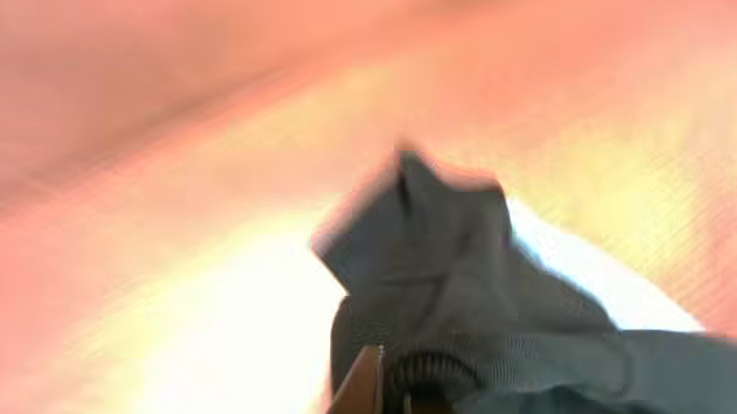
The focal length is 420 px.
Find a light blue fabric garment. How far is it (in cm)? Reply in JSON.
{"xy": [568, 257], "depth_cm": 40.0}
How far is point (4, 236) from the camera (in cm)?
34.6
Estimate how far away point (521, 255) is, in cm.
39.6
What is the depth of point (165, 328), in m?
0.335
